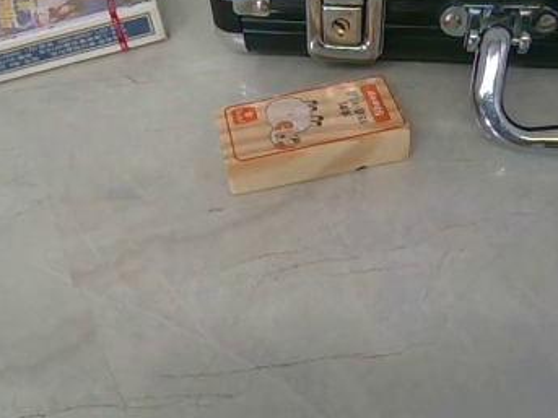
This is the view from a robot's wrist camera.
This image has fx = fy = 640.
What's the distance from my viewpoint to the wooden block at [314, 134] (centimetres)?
Approximately 20.6 centimetres.
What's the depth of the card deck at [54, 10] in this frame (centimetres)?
I'd say 25.8 centimetres.
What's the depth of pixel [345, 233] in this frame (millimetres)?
About 199 millimetres.
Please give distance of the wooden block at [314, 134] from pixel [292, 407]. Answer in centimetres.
Looks like 8.6 centimetres.
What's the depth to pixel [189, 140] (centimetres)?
23.0 centimetres or so.
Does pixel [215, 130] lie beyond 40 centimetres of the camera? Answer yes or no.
No.
